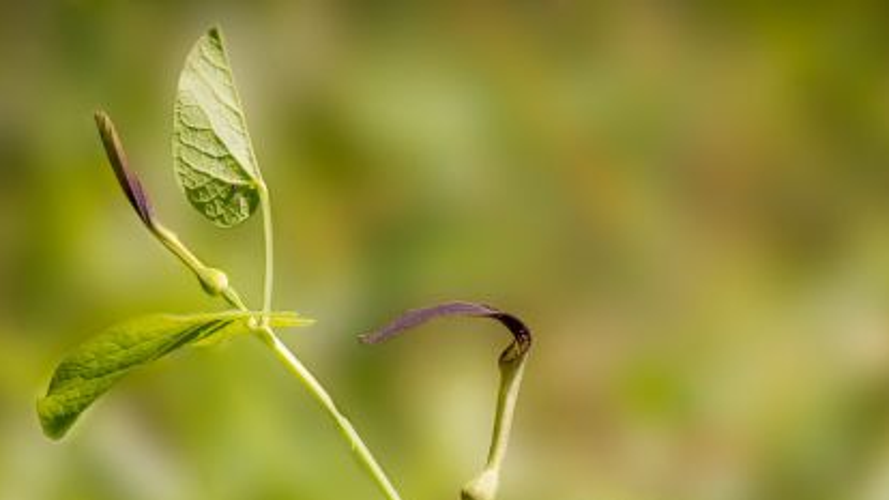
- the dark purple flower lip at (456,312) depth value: 29.0 cm.
